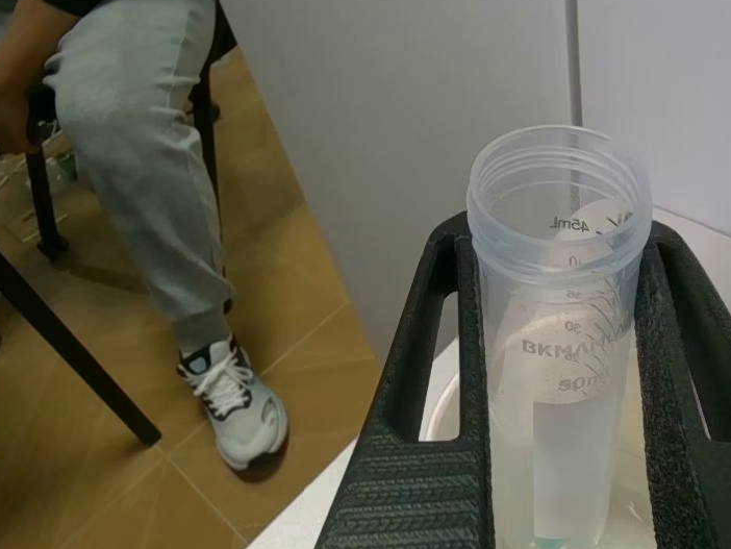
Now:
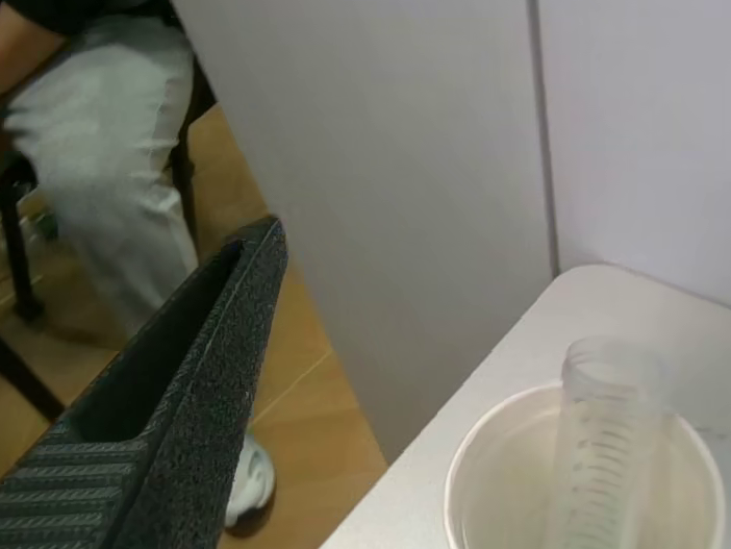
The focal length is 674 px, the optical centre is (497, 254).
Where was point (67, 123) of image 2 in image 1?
[86, 54]
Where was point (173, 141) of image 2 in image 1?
[194, 78]
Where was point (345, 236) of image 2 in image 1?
[363, 177]
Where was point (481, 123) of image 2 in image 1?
[510, 44]
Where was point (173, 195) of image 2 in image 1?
[193, 134]
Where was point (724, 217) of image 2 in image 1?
out of view
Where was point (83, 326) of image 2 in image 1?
[105, 267]
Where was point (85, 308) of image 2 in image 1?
[108, 249]
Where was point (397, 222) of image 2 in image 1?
[416, 161]
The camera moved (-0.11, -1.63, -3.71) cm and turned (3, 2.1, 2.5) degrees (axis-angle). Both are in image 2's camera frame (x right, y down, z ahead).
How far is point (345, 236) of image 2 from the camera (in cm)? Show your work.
In image 1: (363, 177)
Lens distortion: small
Corrected for the turn = (363, 177) rotated by (-3, -2.1, -2.5) degrees = (335, 219)
Shift in y = 219 - 236 = -17 px
Pixels from centre = 219 - 254 = -35 px
Depth = (focal length * move down - pixels from centre * move ahead) / shift = (674 * (-1.63) - (-35) * (-3.71)) / (-17) = (-1098.62 - 129.85) / (-17) = -1228.47 / (-17) = 72.3 cm
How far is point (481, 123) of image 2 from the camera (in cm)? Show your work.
In image 1: (510, 44)
Lens distortion: small
Corrected for the turn = (510, 44) rotated by (-3, -2.1, -2.5) degrees = (477, 82)
Shift in y = 82 - 123 = -41 px
Pixels from centre = 82 - 254 = -172 px
Depth = (focal length * move down - pixels from centre * move ahead) / shift = (674 * (-1.63) - (-172) * (-3.71)) / (-41) = (-1098.62 - 638.12) / (-41) = -1736.74 / (-41) = 42.4 cm
